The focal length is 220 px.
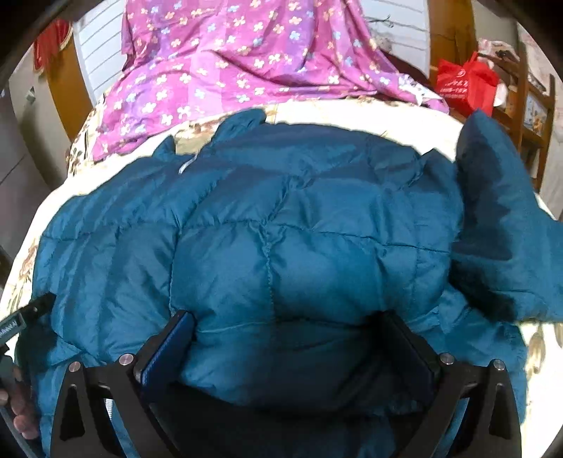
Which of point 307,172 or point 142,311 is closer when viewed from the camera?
point 142,311

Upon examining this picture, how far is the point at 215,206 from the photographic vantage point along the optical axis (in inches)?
5.09

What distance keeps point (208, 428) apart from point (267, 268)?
8.0 centimetres

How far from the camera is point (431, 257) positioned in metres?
0.091

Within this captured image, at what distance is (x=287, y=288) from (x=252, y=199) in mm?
58

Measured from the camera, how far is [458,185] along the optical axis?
5.18 inches

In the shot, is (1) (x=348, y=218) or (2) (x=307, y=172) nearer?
(1) (x=348, y=218)

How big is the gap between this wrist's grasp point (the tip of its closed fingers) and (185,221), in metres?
0.086

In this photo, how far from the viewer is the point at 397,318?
0.089 meters

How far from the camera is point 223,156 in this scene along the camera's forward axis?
22.2cm

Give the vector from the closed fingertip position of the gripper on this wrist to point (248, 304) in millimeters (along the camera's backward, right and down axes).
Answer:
(31, -17, -11)

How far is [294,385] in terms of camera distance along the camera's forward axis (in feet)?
0.274

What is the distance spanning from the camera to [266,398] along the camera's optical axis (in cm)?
8.0

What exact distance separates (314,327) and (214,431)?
0.068 metres

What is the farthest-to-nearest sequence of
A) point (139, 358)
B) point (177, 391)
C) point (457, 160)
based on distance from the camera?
point (457, 160) > point (177, 391) > point (139, 358)

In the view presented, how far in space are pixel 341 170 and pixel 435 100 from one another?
2.419ft

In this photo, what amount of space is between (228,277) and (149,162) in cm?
26.5

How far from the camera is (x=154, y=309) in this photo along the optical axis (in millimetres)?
103

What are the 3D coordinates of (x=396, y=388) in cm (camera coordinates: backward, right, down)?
(-7.7, 5.4, 6.6)

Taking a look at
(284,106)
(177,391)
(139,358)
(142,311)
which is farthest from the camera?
(284,106)

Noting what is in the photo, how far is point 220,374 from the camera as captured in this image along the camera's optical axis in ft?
0.289

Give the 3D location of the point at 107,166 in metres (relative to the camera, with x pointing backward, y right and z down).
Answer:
(-0.419, -0.483, -0.228)

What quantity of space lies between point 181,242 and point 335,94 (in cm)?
73.0

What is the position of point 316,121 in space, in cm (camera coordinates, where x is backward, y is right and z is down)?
(-33.9, 6.0, -23.2)

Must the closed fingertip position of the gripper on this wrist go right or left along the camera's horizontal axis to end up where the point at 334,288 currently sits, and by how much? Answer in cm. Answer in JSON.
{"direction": "right", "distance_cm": 2.2}

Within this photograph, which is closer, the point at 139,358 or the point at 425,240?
the point at 139,358

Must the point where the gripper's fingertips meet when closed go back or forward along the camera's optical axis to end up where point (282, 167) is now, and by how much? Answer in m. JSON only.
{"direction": "forward", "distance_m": 0.064}
